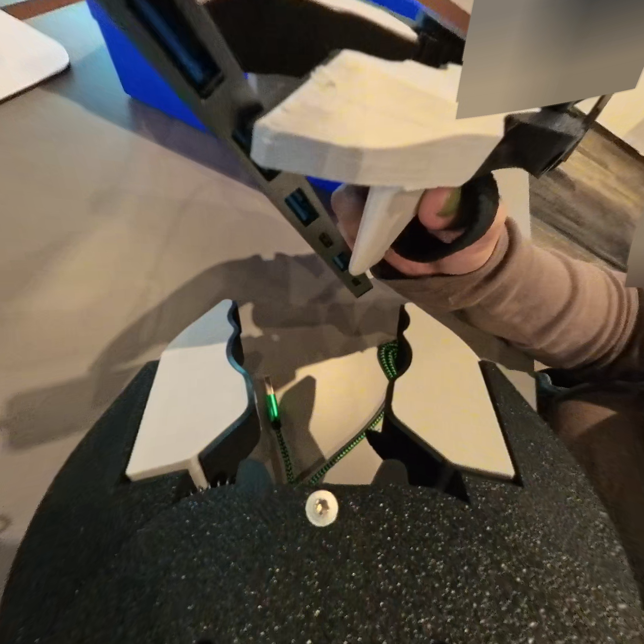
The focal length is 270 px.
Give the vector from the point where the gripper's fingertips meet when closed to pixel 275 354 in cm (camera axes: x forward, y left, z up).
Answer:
(5.6, 3.3, -3.4)

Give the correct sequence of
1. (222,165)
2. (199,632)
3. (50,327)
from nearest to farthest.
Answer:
(199,632) < (50,327) < (222,165)

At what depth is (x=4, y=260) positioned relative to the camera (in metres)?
0.17

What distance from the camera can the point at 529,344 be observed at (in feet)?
0.80

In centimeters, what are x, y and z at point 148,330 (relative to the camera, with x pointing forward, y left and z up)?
(17.8, 11.5, -0.6)

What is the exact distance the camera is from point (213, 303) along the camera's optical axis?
0.20 metres

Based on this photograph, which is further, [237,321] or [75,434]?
[75,434]

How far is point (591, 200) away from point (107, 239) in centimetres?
327.6

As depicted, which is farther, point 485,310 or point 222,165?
point 222,165

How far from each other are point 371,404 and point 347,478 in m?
0.05

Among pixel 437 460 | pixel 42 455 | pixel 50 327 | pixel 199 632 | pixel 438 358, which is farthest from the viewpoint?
pixel 50 327

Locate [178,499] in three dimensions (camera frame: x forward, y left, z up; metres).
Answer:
(0.054, 0.029, -0.035)

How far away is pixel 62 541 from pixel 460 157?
109 mm

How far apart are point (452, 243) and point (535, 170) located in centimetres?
3.0

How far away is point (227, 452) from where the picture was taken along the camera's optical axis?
0.217 ft

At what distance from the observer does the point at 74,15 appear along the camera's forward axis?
0.880 feet

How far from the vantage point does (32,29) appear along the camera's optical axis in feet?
0.79

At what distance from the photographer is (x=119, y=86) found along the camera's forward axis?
0.823 ft

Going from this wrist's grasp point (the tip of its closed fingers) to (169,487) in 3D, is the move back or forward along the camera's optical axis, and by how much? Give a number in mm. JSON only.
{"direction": "back", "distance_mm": 88}

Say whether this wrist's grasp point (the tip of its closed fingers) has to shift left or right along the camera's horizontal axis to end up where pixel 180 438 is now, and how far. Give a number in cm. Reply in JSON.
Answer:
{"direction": "left", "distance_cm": 3.3}

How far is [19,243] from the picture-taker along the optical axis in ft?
0.57

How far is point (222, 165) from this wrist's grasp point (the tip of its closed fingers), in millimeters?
198

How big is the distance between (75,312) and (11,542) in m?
0.12

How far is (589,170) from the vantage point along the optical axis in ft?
8.14

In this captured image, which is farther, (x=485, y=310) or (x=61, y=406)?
(x=485, y=310)

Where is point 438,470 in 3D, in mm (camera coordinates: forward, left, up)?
(62, -27, -34)

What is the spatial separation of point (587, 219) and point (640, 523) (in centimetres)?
277.5
